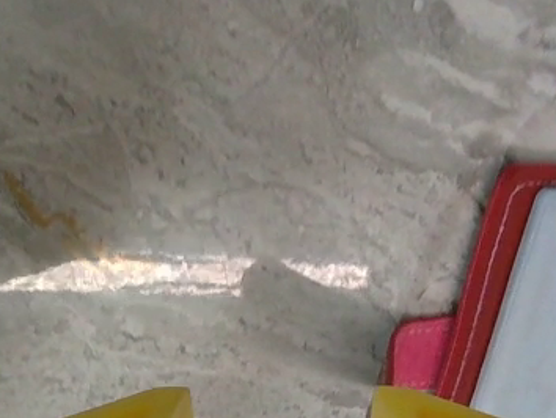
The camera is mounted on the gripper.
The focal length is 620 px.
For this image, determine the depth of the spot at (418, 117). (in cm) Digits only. 13.0
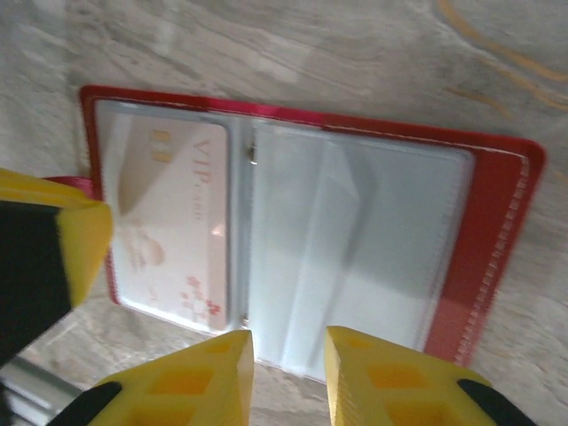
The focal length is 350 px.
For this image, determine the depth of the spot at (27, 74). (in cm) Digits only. 15.0
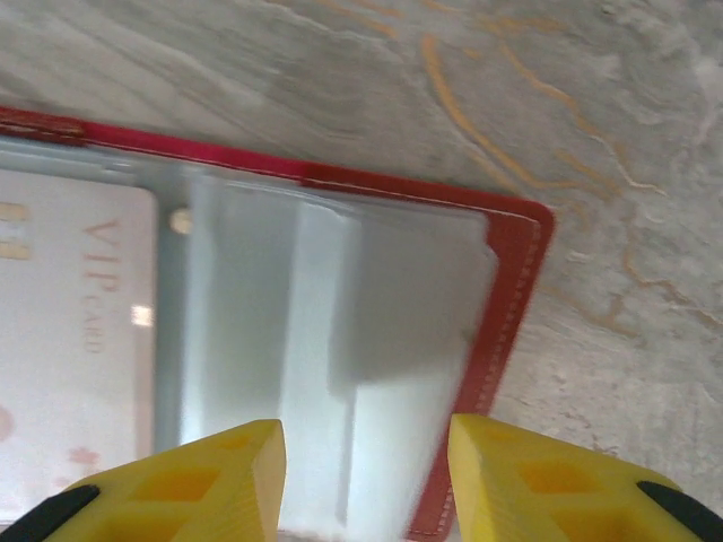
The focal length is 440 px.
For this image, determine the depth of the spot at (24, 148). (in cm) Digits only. 8.5
